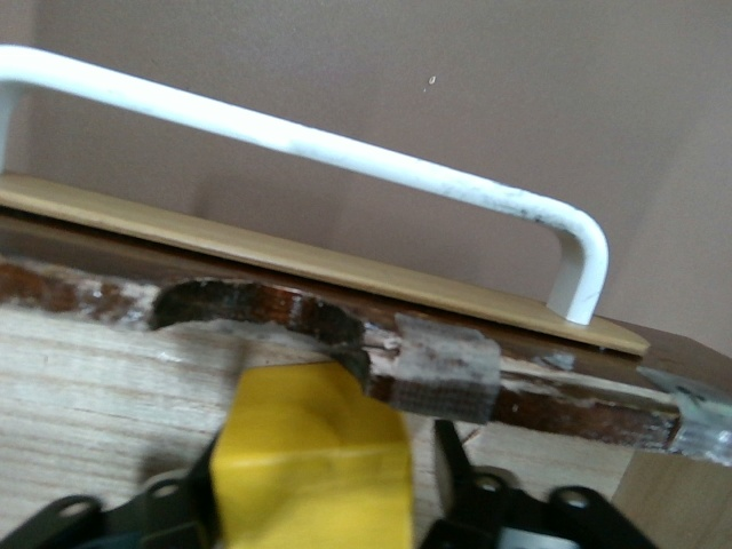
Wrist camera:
Prompt: Camera-to-surface at 398,246 range?
Response: approximately 266 mm

Prompt: Camera-to-surface at 566,28 range?
Response: approximately 238 mm

Prompt: Camera-to-surface at 356,375 range?
Response: approximately 88 mm

Prompt: Camera-to-surface at 587,454 range?
Response: approximately 176 mm

Prompt: Camera-to-surface at 161,320 range?
Response: approximately 79 mm

Prompt: Camera-to-surface at 405,78 range?
Response: approximately 238 mm

Prompt: What is the distance between the camera and the surface at 109,97?
Response: approximately 99 mm

Prompt: Report the point-to-point distance between the surface at 566,28 and the surface at 398,246.
Response: approximately 150 mm

